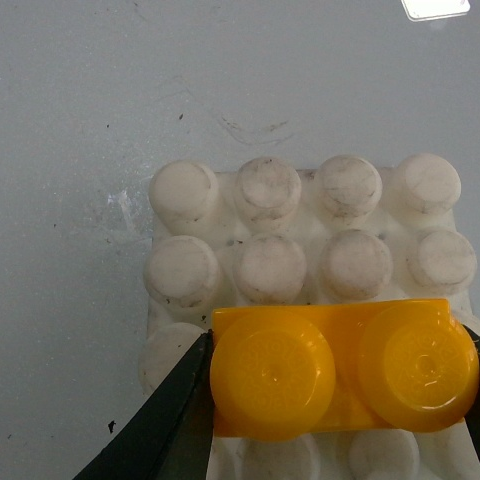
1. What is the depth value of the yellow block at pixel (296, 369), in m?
Roughly 0.077 metres from the viewpoint.
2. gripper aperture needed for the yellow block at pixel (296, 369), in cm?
About 2.6 centimetres.
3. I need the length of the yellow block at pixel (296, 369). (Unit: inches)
2.1 inches.
